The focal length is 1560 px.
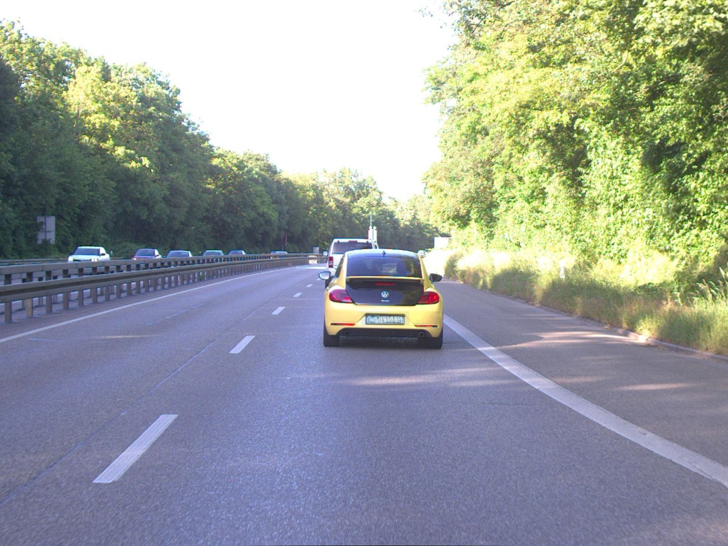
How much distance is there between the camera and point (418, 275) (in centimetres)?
2191

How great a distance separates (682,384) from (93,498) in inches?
387

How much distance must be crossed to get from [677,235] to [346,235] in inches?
571

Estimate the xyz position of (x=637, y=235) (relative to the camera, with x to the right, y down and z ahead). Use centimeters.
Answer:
(821, -110, 4679)

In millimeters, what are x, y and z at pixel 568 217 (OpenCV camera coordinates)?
(8350, -2255, 63799)

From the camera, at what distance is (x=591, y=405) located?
15.2 meters

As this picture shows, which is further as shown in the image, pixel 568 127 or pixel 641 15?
pixel 568 127

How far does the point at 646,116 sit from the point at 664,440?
25883 millimetres

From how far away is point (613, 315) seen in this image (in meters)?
32.5

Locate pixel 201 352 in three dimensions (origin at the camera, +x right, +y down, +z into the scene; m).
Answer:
(-2.20, 1.07, 21.05)

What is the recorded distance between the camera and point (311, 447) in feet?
38.2

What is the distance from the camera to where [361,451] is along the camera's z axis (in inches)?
454

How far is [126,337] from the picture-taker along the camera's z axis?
23398 mm

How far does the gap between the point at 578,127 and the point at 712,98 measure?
926 inches

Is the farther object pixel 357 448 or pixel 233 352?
pixel 233 352

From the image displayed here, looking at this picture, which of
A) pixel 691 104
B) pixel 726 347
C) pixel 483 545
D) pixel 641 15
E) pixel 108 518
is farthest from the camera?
pixel 691 104

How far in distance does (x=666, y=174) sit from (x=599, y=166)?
36.6 ft

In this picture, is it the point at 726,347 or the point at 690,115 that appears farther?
the point at 690,115

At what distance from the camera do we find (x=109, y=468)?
1045cm

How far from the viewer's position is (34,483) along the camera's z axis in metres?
9.83

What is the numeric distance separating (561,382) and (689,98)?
58.4ft

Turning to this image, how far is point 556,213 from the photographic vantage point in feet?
213

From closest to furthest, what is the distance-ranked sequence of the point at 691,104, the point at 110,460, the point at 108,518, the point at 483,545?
1. the point at 483,545
2. the point at 108,518
3. the point at 110,460
4. the point at 691,104
